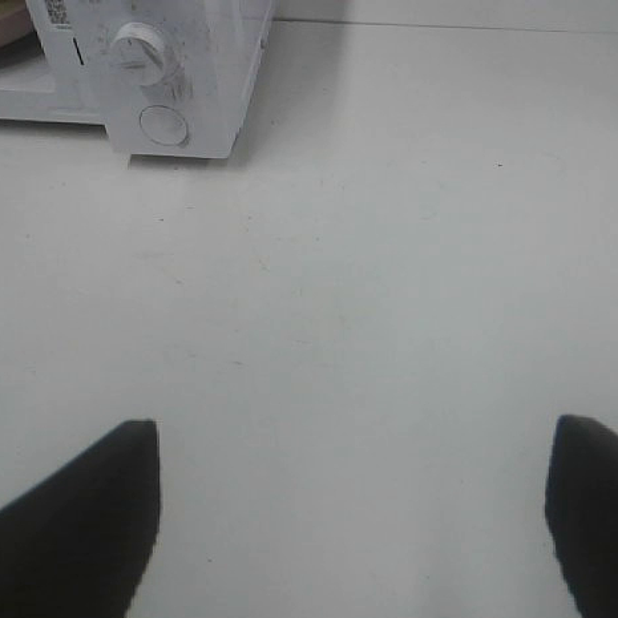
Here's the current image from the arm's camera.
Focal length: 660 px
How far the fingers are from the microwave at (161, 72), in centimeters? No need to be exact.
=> 40
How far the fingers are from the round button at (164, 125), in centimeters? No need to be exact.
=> 44
